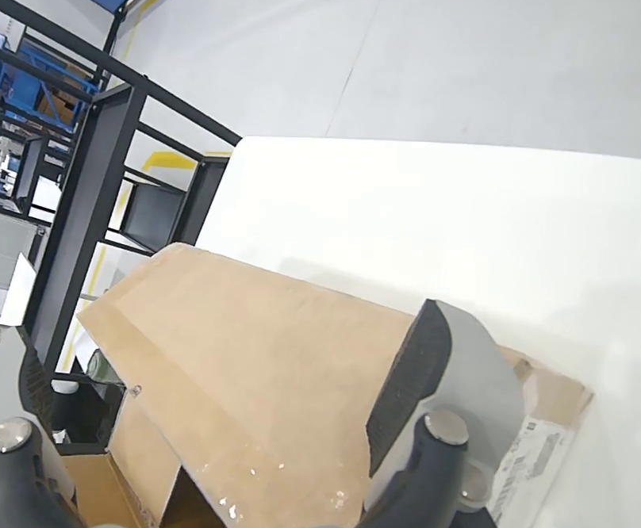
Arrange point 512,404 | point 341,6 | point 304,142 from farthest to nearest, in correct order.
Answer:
point 341,6
point 304,142
point 512,404

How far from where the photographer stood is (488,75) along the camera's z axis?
3.516ft

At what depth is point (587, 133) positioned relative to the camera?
89.6cm

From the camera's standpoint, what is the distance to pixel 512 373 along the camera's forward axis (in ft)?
0.29

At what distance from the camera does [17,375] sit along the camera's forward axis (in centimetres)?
7.9

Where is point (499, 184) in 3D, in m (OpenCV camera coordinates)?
(0.145, -0.063, 0.349)

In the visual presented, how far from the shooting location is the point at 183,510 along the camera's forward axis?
0.955ft

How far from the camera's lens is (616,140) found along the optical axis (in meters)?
0.86

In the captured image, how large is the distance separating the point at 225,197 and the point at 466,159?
372 mm

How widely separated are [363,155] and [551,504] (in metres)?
0.35

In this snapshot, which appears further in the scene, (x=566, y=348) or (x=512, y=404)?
(x=566, y=348)

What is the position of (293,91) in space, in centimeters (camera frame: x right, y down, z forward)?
(-10.9, -67.5, 154.9)

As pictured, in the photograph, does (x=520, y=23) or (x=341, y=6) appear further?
(x=341, y=6)

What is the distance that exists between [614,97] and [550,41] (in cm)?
22.1

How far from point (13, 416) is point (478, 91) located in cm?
120.4

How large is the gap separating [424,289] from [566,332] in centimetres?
10.7

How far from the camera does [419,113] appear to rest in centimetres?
116.6

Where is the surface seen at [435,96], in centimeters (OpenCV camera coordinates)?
(31.3, -45.9, 115.1)

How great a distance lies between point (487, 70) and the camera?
3.532ft

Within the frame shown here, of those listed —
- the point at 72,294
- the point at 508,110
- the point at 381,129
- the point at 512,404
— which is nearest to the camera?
the point at 512,404

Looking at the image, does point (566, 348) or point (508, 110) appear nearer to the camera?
point (566, 348)

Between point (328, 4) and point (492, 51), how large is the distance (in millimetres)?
800

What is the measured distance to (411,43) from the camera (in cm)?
125.8
